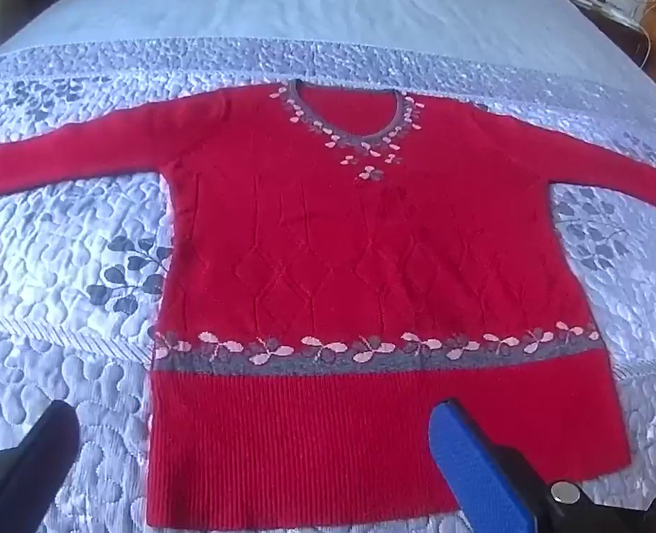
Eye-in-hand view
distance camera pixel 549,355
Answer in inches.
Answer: 13.6
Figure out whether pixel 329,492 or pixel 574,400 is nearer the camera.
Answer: pixel 329,492
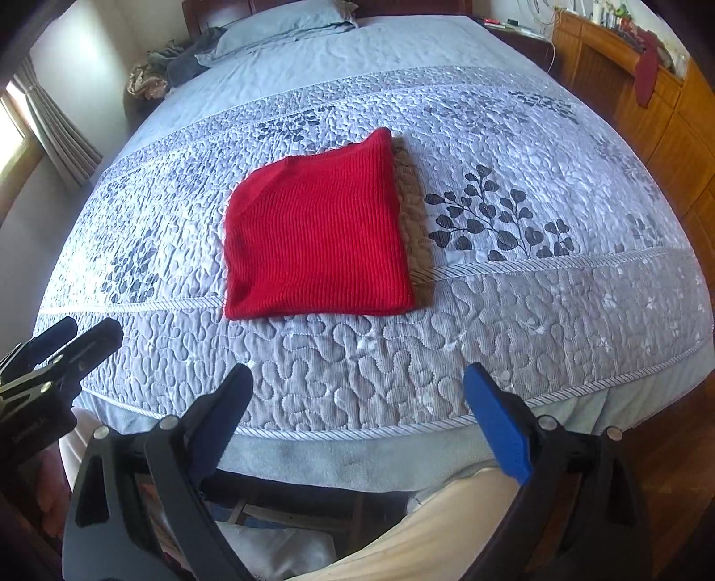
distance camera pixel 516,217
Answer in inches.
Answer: 11.7
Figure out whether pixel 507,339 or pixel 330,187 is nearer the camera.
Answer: pixel 507,339
